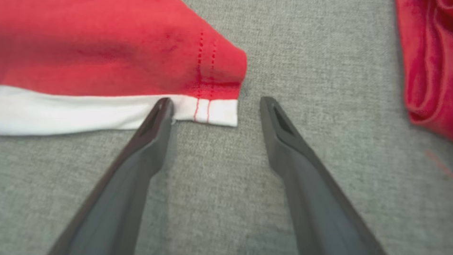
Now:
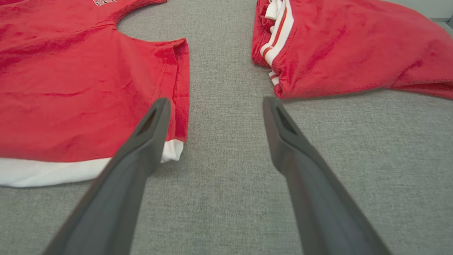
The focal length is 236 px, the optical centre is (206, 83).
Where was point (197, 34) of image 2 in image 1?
[256, 10]
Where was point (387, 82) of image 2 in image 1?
out of view
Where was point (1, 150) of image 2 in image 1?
out of view
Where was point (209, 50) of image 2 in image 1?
[287, 61]
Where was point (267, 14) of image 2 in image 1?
out of view
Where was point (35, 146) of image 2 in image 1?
out of view
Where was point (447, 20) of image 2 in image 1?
out of view
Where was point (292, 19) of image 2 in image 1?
out of view
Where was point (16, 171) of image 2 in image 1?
out of view
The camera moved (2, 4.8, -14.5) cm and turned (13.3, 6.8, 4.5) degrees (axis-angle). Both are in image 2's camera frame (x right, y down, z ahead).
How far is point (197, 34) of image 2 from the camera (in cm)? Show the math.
In image 1: (256, 10)
Lens distortion: small
With the camera's turn undone = (256, 10) rotated by (-13.3, -6.8, -4.5) degrees = (222, 65)
Shift in y = 65 - 34 = 31 px
Pixels from centre = 65 - 83 = -18 px
Depth = (focal length * move down - pixels from centre * move ahead) / shift = (236 * 4.8 - (-18) * (-14.5)) / 31 = (1132.8 - 261) / 31 = 871.8 / 31 = 28.1 cm
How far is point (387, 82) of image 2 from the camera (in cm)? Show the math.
In image 1: out of view, so can't triangulate
Depth ≈ 19.2 cm
